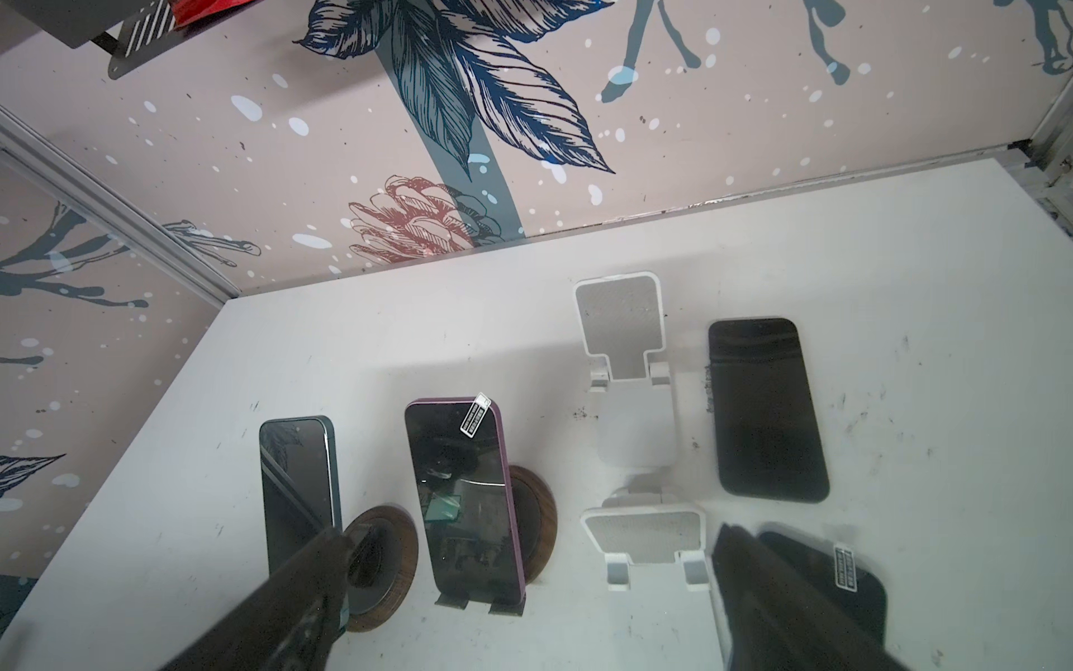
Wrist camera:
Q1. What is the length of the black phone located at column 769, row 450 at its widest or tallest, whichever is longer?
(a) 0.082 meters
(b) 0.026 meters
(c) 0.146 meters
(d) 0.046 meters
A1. (c)

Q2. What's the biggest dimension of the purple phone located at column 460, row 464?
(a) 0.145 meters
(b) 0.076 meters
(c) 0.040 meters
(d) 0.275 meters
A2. (a)

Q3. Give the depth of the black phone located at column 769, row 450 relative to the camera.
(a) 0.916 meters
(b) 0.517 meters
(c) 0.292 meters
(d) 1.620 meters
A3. (c)

